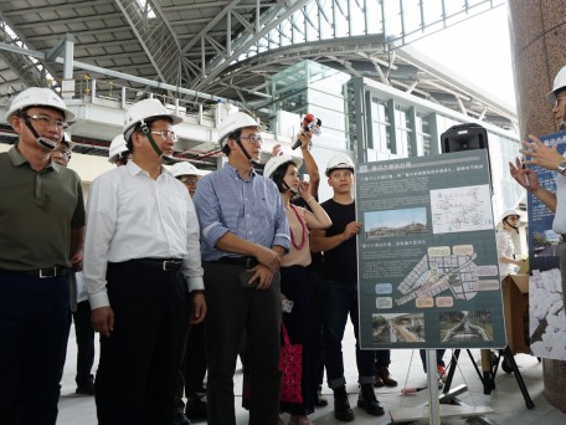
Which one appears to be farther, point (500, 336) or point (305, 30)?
point (305, 30)

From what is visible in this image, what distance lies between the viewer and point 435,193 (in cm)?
291

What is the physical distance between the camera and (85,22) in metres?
19.8

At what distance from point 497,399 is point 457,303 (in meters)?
1.29

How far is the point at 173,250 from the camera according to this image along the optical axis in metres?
2.37

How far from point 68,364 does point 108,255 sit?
395cm

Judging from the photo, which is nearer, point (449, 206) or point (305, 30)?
point (449, 206)

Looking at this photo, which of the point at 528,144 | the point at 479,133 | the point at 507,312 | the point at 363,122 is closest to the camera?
the point at 528,144

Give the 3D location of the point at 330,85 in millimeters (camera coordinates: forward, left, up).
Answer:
(19508, -2035, 5381)

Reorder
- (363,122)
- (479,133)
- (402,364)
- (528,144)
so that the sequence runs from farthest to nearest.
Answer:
1. (363,122)
2. (402,364)
3. (479,133)
4. (528,144)

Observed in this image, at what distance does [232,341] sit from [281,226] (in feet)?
2.43

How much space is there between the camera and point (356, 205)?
10.4ft

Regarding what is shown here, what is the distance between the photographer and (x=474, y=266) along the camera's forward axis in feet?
9.09

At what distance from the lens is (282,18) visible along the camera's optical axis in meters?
19.4

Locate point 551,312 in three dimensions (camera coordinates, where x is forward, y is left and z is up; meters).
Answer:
(2.91, -1.73, -0.65)

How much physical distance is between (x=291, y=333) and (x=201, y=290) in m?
0.85

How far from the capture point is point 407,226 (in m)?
2.97

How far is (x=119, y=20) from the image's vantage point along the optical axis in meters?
19.5

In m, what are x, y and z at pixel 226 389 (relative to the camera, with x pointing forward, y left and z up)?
(2.50, 0.29, -0.92)

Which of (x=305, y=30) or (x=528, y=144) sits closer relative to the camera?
(x=528, y=144)

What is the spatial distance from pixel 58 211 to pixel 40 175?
18 centimetres

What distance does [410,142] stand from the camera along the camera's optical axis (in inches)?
847

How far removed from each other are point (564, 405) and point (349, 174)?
2.21 metres
